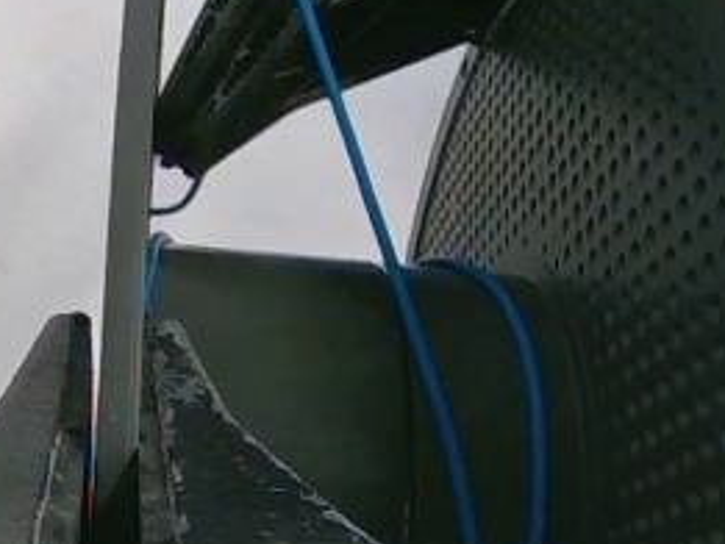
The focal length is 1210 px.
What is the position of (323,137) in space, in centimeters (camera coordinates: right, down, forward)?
(-2.0, -6.4, 57.6)

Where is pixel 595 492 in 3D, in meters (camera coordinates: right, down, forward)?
(0.031, 0.030, 0.177)

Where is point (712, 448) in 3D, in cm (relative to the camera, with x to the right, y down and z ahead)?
(4.0, 2.0, 15.2)

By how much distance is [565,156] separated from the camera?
19.5 centimetres

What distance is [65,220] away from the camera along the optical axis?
47.2 cm

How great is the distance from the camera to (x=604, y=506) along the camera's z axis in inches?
6.89

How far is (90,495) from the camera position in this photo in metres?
0.094

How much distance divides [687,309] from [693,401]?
1.1 centimetres

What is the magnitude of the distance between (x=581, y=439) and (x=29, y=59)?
1.228ft

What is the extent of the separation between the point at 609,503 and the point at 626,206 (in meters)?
0.040

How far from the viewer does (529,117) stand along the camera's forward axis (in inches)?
8.21

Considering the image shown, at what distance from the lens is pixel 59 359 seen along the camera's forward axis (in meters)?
0.121

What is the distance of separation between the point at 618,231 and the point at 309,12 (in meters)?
0.069

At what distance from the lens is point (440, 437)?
0.207 m

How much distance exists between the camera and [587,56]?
0.189 meters

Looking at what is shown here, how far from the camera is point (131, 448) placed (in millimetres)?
100
